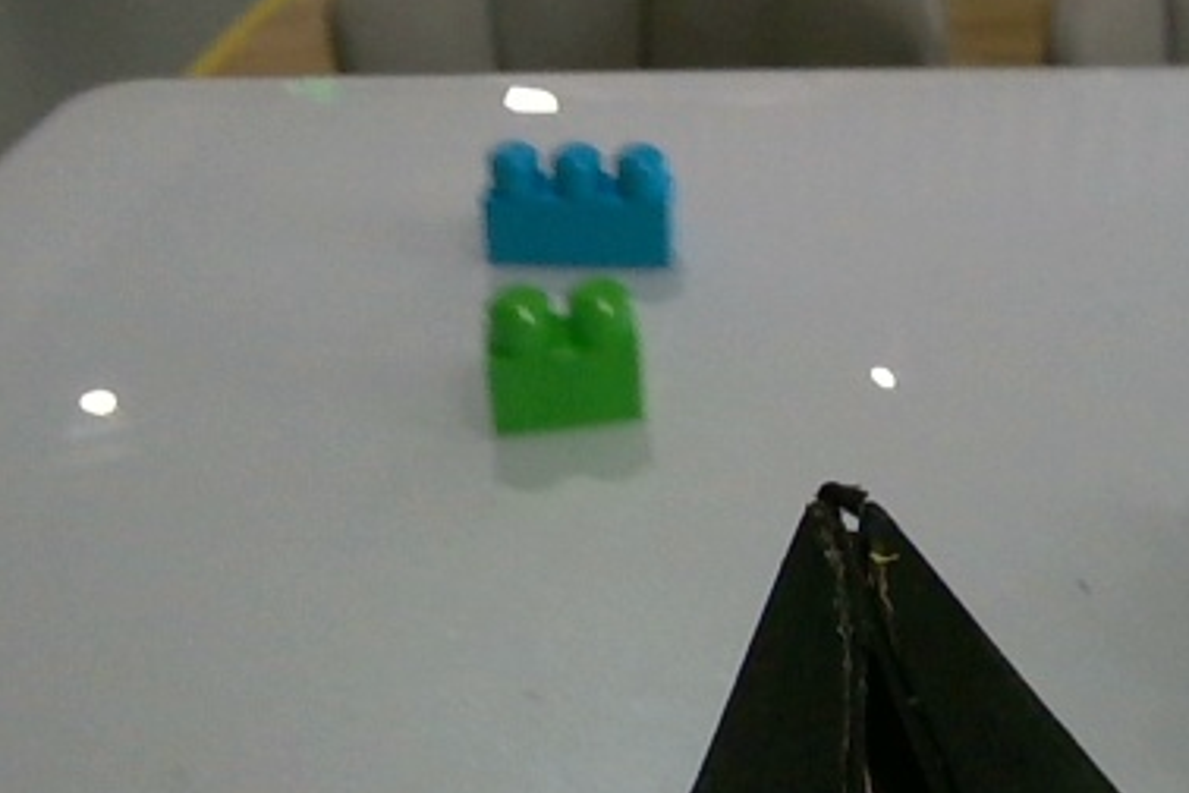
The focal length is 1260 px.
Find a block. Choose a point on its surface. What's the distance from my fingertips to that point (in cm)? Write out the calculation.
Where the fingertips would meet: pixel (810, 500), depth ~ 10.2 cm
Block: pixel (577, 215), depth ~ 61.7 cm
Forward = object depth - fingertip depth = 61.7 - 10.2 = 51.5 cm
Right of the fingertips ~ -6.9 cm
Down from the fingertips ~ -3.1 cm
Total distance = sqrt(forward**2 + right**2 + down**2) = sqrt(51.5**2 + (-6.9)**2 + (-3.1)**2) = 52.1 cm
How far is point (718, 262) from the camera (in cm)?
64.4
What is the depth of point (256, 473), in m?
0.508
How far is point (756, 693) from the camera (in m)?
0.076
